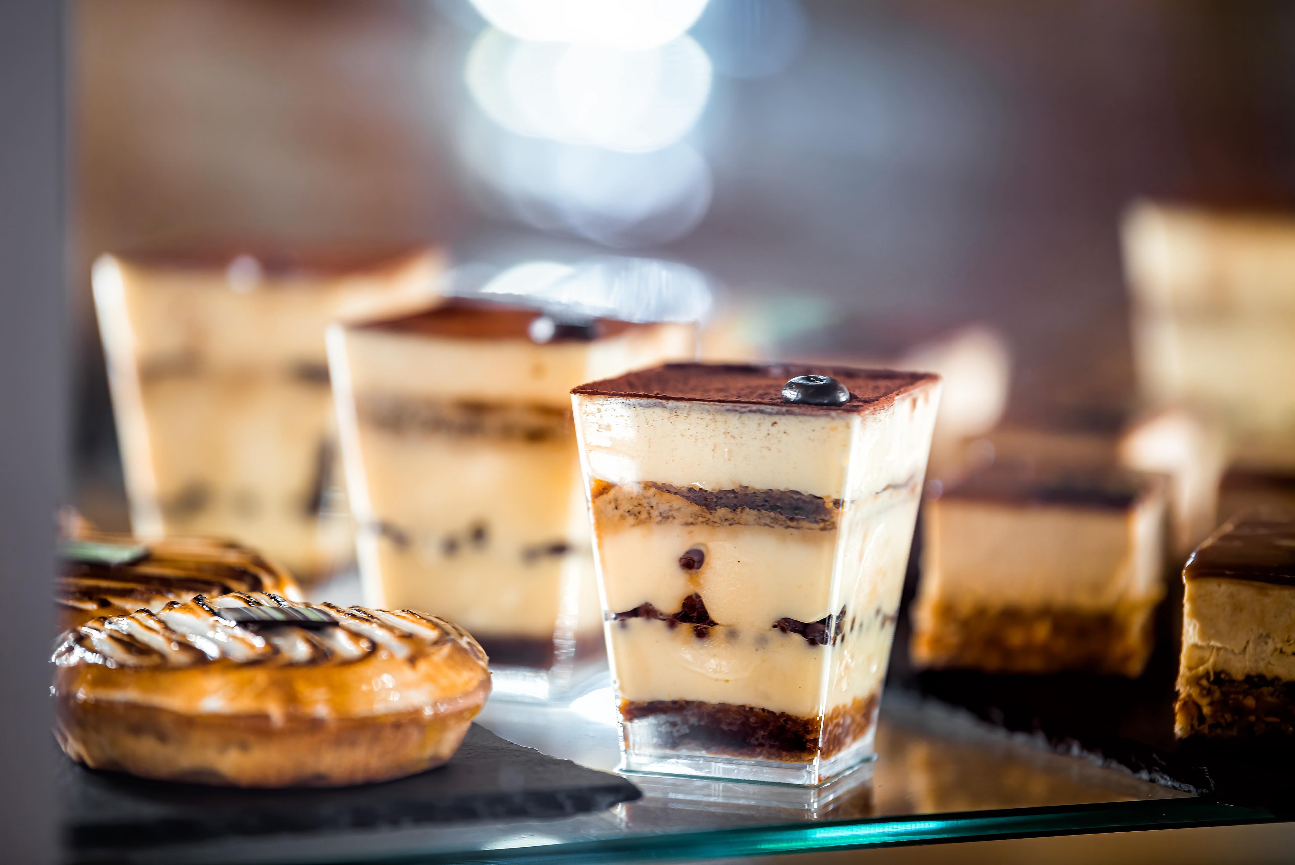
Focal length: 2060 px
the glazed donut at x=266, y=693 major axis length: 7 cm.
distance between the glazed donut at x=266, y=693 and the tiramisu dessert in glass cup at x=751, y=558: 9 cm.
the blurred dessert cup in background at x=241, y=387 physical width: 5 cm.
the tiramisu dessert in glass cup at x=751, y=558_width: 5 cm.
